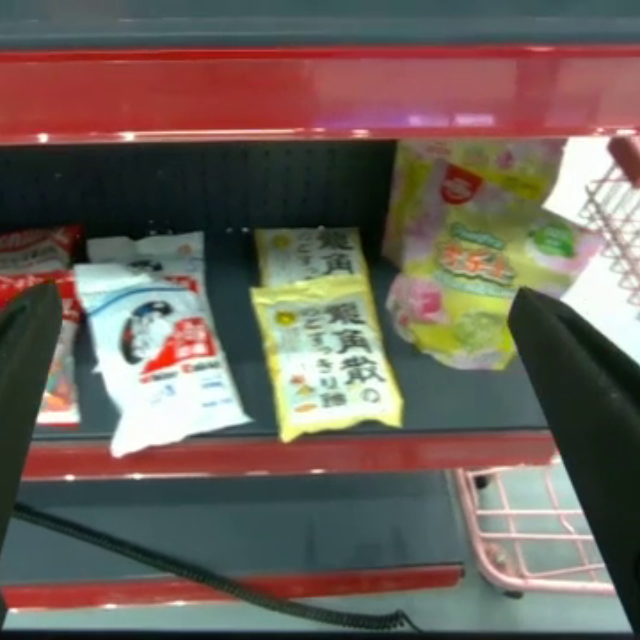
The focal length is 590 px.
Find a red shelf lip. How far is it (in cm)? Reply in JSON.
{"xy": [521, 89], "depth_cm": 25.9}
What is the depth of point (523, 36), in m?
0.245
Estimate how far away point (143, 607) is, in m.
0.801
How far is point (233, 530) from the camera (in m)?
0.821
